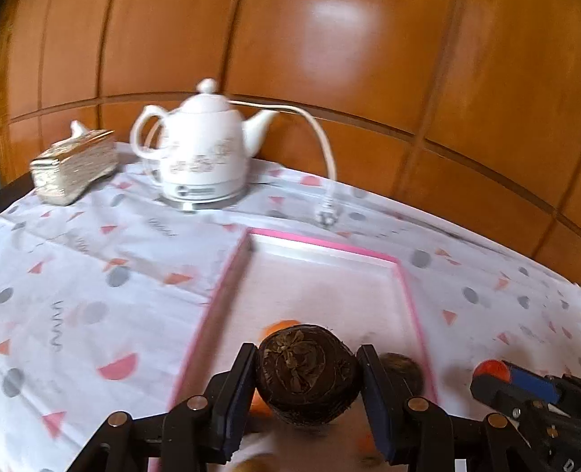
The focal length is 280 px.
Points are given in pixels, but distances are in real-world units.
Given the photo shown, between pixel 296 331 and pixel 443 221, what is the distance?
0.476 m

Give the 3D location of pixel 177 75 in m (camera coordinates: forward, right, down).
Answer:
(0.478, -0.237, -0.347)

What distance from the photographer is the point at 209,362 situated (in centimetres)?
19.4

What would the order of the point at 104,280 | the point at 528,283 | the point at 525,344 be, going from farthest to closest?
1. the point at 528,283
2. the point at 525,344
3. the point at 104,280

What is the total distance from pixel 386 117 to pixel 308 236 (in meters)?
0.276

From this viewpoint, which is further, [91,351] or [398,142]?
[398,142]

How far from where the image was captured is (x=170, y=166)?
370mm

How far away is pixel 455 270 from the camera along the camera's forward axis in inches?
14.65

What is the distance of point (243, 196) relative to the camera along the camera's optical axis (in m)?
0.458

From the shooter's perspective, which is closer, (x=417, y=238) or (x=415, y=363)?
(x=415, y=363)

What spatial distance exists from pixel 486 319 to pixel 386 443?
360 millimetres

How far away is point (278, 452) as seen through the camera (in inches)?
5.58

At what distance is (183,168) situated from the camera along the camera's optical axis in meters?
0.366

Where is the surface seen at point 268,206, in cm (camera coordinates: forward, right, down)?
(43.4, -3.5, -4.7)

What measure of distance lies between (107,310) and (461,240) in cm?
58.5

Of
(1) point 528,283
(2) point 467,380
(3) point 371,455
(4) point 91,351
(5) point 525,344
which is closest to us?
(3) point 371,455

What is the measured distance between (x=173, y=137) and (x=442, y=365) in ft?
1.447

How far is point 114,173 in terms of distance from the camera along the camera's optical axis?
494 mm

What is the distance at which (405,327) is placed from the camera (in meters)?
0.247

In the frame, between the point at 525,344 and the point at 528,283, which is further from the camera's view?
the point at 528,283

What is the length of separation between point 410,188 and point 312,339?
1.549 ft

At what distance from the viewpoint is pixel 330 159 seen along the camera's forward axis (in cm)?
38.6

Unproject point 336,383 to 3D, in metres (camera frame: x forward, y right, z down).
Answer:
(0.086, 0.016, 0.051)
